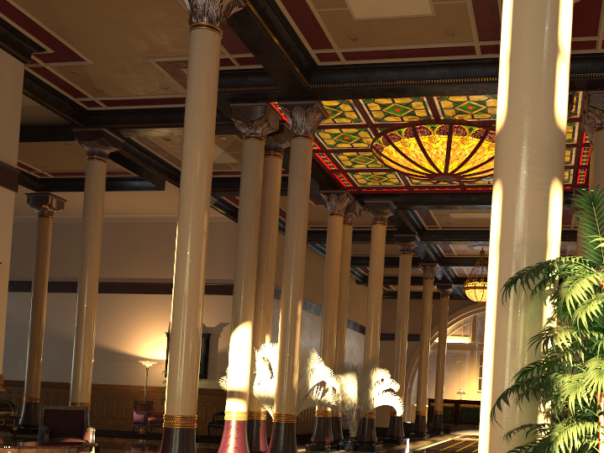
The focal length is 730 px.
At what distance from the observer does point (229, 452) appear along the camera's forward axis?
37.5ft

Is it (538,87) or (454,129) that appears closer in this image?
(538,87)

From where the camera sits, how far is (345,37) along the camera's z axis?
10.9 meters

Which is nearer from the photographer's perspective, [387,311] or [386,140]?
[386,140]

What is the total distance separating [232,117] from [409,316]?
2213 centimetres

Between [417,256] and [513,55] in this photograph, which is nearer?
[513,55]

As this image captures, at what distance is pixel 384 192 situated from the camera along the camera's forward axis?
17861mm

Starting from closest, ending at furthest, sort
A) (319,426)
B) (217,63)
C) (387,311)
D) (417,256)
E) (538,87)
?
(538,87)
(217,63)
(319,426)
(417,256)
(387,311)

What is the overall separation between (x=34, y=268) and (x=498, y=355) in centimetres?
1752

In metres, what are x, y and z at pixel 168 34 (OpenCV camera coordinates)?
(-1.86, -2.60, 11.47)

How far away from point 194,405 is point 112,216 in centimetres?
1557

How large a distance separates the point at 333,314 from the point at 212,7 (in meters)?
8.66

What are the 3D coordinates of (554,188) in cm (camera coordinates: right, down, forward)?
(121, -19, 352)

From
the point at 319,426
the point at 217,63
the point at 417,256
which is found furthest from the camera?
the point at 417,256

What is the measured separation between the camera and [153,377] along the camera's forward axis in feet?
70.7

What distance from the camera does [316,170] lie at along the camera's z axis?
16455 millimetres

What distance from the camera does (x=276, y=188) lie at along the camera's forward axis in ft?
43.7

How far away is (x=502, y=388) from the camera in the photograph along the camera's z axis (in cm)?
331

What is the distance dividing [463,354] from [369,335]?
53.3 feet

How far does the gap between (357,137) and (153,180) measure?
556cm

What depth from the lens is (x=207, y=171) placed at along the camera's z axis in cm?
892

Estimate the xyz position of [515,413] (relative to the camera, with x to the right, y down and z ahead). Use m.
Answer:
(1.00, 0.85, 3.25)

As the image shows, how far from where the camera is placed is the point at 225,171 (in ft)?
57.6
